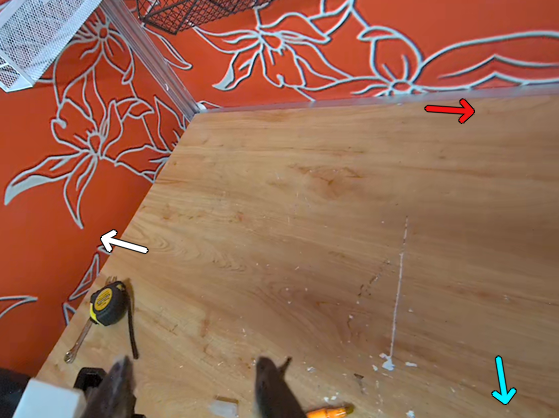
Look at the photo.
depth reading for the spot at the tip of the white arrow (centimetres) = 73
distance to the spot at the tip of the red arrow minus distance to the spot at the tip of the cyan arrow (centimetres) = 17
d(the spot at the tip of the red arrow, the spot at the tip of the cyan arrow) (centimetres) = 34
